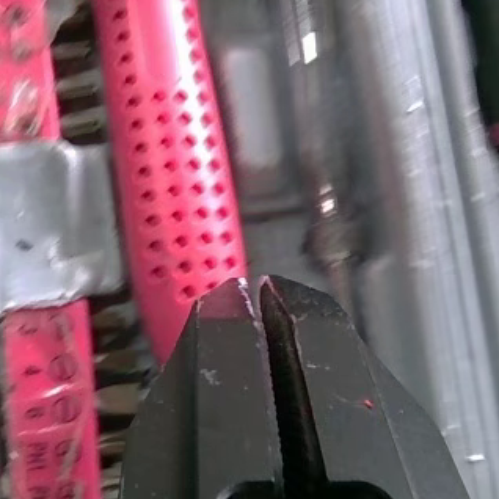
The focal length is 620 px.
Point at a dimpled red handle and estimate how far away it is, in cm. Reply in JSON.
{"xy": [171, 156], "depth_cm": 11.6}
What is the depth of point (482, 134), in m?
0.12
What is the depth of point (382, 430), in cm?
6.3
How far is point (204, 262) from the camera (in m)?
0.12
